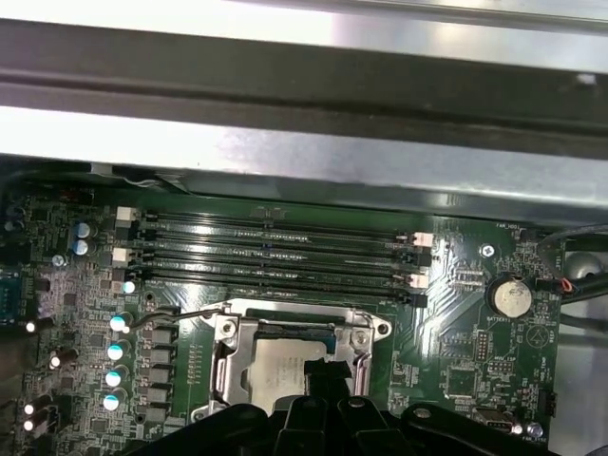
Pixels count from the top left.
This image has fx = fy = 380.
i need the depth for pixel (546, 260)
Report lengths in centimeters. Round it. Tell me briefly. The camera is 20 centimeters from pixel (546, 260).
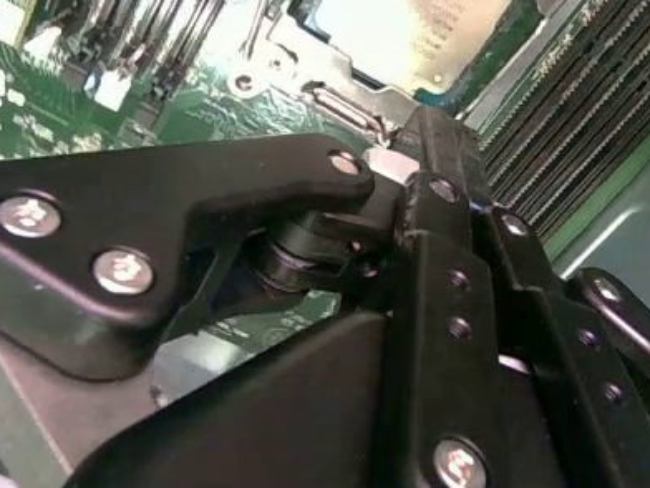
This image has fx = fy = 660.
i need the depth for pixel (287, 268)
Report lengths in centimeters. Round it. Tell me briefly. The camera is 11 centimeters from pixel (287, 268).
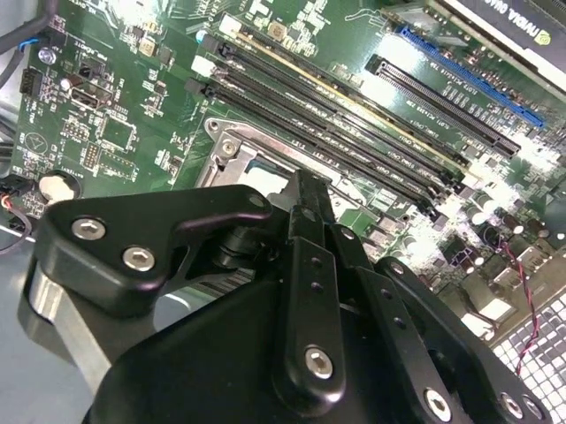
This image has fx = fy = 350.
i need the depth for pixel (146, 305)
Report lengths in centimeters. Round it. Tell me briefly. The camera is 7 centimeters from pixel (146, 305).
